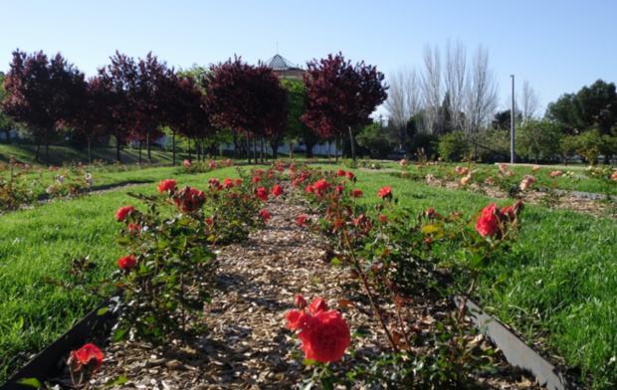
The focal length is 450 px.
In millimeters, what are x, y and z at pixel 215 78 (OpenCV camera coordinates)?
(-5160, -6485, 24844)

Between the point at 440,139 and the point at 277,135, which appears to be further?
the point at 277,135

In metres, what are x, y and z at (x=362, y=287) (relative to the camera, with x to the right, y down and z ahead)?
(0.35, 0.60, 2.90)

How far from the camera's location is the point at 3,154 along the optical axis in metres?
26.5

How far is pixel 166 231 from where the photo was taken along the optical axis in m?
2.38

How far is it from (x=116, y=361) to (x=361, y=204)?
170 inches

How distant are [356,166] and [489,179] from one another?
1037 cm

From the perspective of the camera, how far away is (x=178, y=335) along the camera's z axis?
7.21 feet

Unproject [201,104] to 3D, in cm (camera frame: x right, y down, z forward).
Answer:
(-636, -536, 2664)

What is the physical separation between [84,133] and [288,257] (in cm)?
2783

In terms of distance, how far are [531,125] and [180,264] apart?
2904cm

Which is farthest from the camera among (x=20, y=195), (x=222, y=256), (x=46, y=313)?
(x=20, y=195)

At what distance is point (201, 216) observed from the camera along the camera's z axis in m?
3.33

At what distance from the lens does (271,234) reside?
16.3 feet

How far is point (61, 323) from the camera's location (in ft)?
7.59

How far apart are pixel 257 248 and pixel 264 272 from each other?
81 cm

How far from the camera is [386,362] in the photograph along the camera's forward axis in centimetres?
147

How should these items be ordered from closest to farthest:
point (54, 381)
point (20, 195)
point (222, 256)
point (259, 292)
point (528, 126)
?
1. point (54, 381)
2. point (259, 292)
3. point (222, 256)
4. point (20, 195)
5. point (528, 126)

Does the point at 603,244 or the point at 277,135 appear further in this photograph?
the point at 277,135

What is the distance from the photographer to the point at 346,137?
38.3 m

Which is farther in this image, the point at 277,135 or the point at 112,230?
the point at 277,135

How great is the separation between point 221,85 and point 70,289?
2324 cm

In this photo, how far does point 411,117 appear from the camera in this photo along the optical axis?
1650 inches
